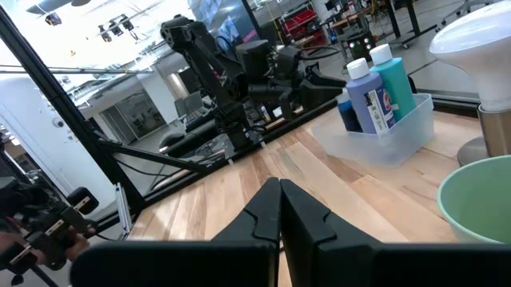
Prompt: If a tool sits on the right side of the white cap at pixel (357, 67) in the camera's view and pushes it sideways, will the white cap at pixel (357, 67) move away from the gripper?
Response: No.

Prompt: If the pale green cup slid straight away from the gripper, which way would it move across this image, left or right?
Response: Right.

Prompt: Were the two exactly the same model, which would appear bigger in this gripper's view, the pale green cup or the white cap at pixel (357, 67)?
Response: The pale green cup.

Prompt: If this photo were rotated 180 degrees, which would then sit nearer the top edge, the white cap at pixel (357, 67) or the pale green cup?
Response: The pale green cup.

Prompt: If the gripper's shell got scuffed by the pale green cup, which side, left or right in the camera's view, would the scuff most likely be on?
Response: Right.

